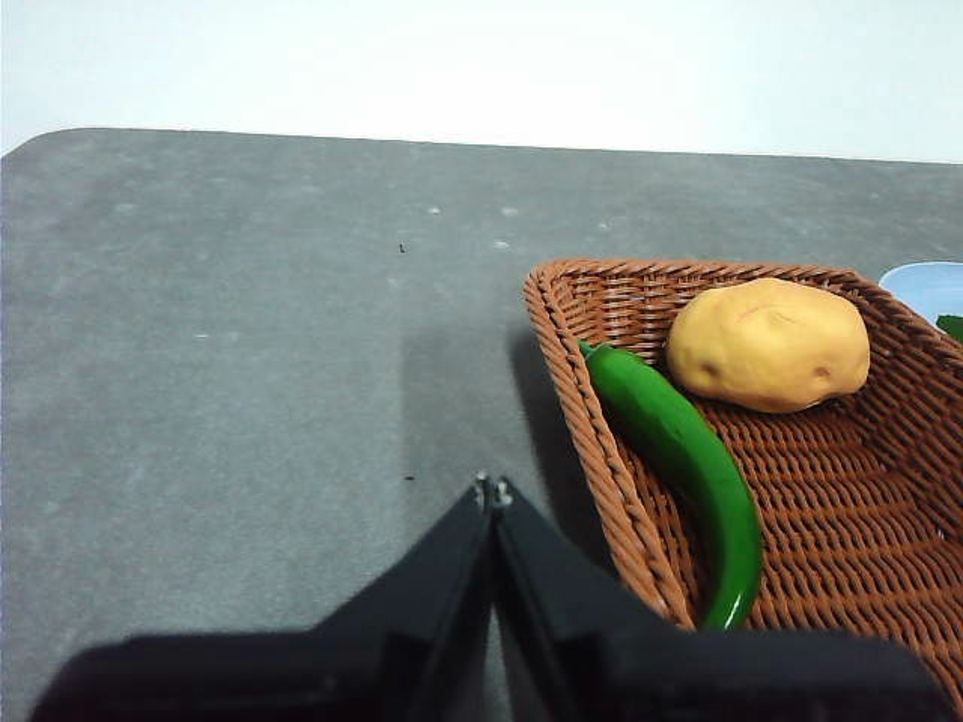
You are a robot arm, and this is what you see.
Please tell me the depth of the yellow-brown potato as seen from the camera.
Options: 19 cm | 52 cm | 31 cm
31 cm
What size is the yellow-brown potato along its longest edge?
Options: 3 cm | 9 cm | 2 cm | 5 cm
9 cm
I'm curious how wide the yellow-brown potato is.
Options: 13 cm | 2 cm | 3 cm | 6 cm
6 cm
What's the depth to the basket?
Options: 17 cm | 31 cm | 56 cm
31 cm
Depth to the small green vegetable at (656, 420), please.
Options: 29 cm | 62 cm | 14 cm | 7 cm
29 cm
